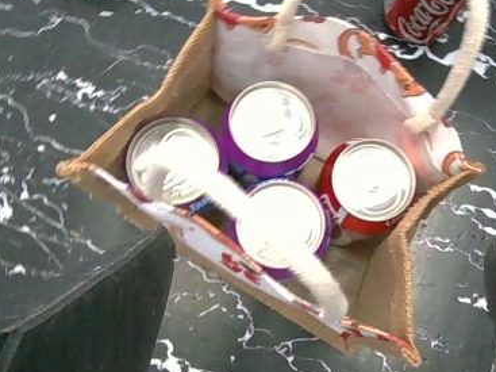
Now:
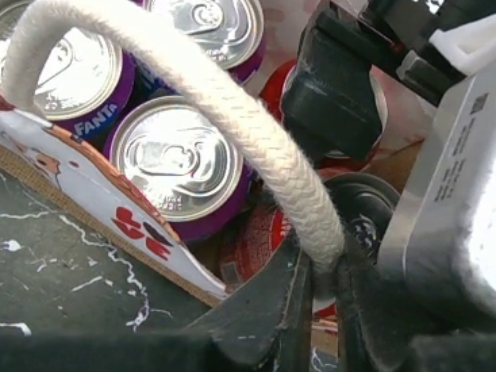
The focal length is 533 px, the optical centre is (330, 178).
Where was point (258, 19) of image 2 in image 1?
[311, 116]
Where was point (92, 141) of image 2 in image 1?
[202, 213]
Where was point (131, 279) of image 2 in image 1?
[240, 306]
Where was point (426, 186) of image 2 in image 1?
moved
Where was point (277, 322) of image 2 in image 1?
on the gripper
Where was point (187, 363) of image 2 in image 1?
on the gripper
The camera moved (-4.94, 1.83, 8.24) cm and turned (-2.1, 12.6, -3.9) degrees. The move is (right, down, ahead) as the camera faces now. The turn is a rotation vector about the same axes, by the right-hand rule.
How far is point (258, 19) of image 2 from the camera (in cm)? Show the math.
In image 1: (311, 116)
Lens distortion: small
With the camera's turn undone = (311, 116) rotated by (2.1, -12.6, 3.9) degrees = (196, 88)
Parallax in y = 88 − 19 = 69 px
Pixels from centre = 88 − 178 = -90 px
Depth = (focal length × move down − pixels from centre × move ahead) / parallax = (533 × 1.83 − (-90) × 8.24) / 69 = (975.39 − (-741.6)) / 69 = 1716.99 / 69 = 24.9 cm
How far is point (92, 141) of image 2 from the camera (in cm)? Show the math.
In image 1: (202, 213)
Lens distortion: small
With the camera's turn undone = (202, 213) rotated by (2.1, -12.6, 3.9) degrees = (68, 182)
Parallax in y = 182 − 141 = 41 px
Pixels from centre = 182 − 178 = 4 px
Depth = (focal length × move down − pixels from centre × move ahead) / parallax = (533 × 1.83 − 4 × 8.24) / 41 = (975.39 − 32.96) / 41 = 942.43 / 41 = 23.0 cm
